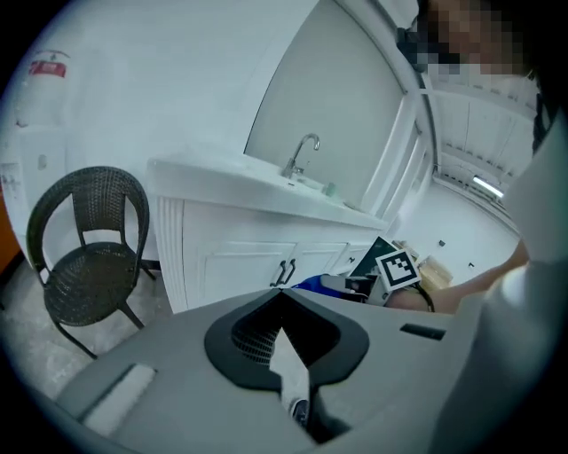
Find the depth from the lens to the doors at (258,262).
36.8 cm

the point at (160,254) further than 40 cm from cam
no

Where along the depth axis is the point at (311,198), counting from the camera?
29.4 cm

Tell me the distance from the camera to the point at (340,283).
24.4 cm

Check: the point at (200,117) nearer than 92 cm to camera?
yes

